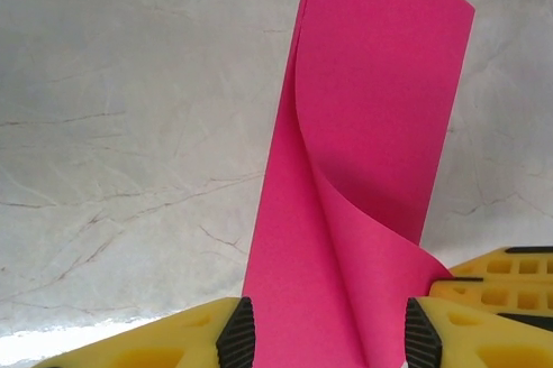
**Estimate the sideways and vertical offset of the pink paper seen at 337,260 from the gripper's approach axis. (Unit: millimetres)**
Right by 5 millimetres; down by 55 millimetres.

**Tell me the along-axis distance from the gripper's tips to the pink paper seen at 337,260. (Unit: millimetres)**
85 millimetres.

